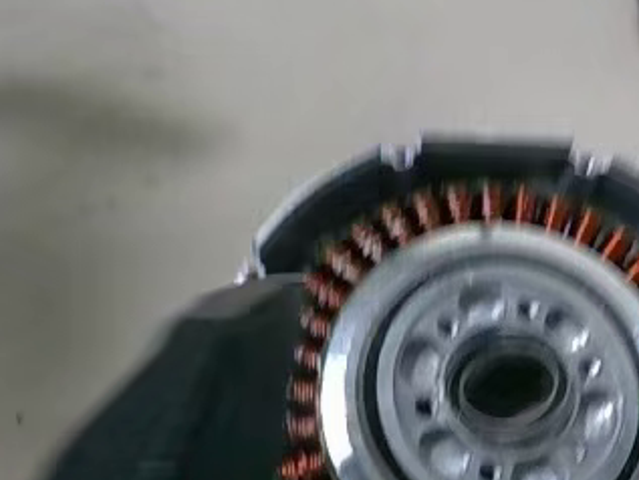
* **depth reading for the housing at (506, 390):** 12.6 centimeters
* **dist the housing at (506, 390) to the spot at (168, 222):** 7.6 centimeters
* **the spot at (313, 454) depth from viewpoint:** 12.4 centimeters
